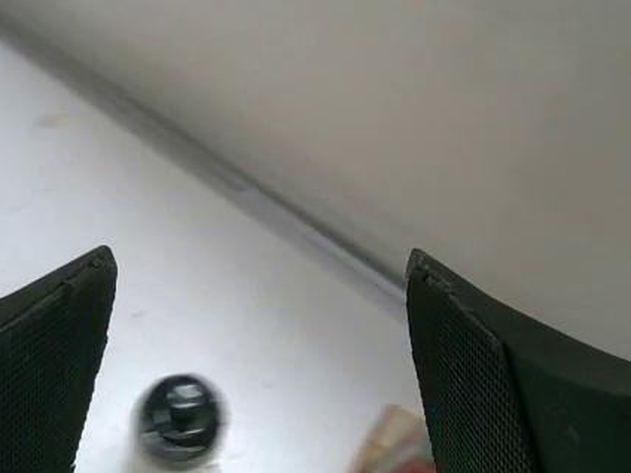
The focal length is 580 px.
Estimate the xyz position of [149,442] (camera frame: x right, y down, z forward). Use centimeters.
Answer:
(-10.7, 13.2, 37.7)

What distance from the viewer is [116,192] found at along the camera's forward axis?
1.994ft

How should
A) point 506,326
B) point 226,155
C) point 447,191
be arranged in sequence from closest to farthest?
point 506,326
point 447,191
point 226,155

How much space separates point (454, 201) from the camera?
566 millimetres

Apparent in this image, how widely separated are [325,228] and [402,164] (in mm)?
145

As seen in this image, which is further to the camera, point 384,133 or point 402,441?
point 384,133

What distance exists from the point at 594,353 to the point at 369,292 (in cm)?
54.2

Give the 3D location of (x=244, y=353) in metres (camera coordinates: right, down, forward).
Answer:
(-0.066, 0.108, 0.546)

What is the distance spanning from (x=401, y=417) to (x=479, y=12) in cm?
32.7

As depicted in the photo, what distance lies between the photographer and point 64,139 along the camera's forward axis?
0.630m

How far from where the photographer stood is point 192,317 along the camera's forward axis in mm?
552

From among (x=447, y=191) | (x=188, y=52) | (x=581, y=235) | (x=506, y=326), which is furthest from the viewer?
(x=188, y=52)

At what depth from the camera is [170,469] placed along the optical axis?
15.38 inches

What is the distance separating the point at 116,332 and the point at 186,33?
1.036ft

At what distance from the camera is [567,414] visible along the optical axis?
0.069m

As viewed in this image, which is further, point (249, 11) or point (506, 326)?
point (249, 11)

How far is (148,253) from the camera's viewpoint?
1.893 feet

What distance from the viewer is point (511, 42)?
445 mm

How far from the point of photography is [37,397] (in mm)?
103

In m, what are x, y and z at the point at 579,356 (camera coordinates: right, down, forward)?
(0.038, 0.017, 0.087)

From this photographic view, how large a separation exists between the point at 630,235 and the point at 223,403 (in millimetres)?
373

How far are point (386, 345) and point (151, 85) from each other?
1.323 feet

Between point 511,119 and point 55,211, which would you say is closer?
point 511,119
